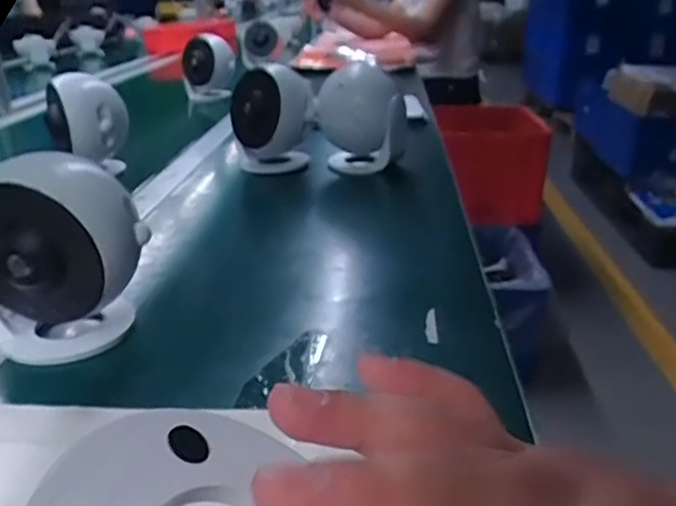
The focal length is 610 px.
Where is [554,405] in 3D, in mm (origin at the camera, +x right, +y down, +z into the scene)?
(594, 419, 1688)

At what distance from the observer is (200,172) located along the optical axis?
760mm

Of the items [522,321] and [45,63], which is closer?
[522,321]

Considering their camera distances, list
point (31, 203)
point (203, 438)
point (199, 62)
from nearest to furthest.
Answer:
point (203, 438) → point (31, 203) → point (199, 62)

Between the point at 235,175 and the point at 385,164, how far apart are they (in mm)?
193

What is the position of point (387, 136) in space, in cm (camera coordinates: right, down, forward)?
(6.1, -14.3, 75.4)

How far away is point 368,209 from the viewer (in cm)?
74.2

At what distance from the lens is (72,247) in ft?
1.286

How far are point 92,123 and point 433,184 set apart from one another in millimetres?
418

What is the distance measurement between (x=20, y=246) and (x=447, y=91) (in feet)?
6.643

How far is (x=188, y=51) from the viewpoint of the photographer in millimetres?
1241

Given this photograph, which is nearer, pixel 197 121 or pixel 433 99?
pixel 197 121

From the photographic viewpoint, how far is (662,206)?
2312 mm

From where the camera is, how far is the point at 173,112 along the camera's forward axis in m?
1.883

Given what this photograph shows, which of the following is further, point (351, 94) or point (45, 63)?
point (45, 63)

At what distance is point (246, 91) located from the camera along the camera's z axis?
0.780 meters

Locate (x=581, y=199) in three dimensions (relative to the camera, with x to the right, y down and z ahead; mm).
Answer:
(935, -206, 2358)

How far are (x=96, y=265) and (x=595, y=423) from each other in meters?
1.671

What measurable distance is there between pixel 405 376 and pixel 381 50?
1962 mm

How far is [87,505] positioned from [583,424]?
1.831 metres

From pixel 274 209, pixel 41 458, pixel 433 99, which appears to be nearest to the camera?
pixel 41 458

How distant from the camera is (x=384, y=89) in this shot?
707mm

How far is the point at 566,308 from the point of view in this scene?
59.46 inches
